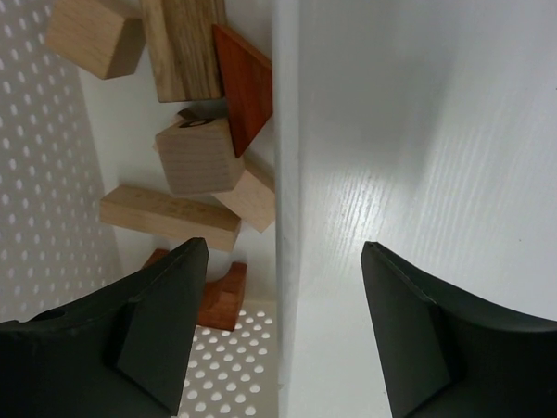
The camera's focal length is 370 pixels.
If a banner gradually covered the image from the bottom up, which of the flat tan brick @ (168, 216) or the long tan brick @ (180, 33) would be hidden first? the flat tan brick
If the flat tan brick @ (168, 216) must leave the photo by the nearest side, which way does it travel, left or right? left
